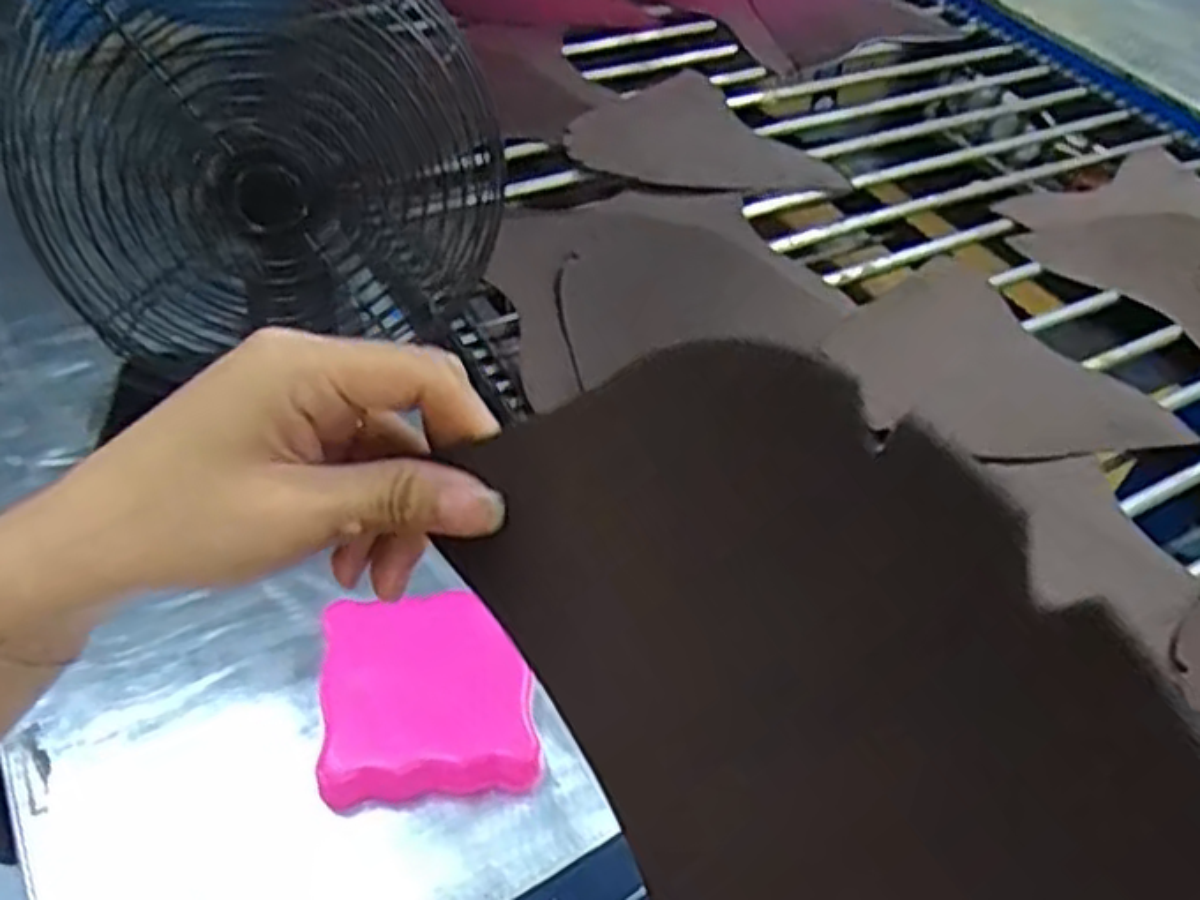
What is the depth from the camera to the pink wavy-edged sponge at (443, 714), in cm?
50.6
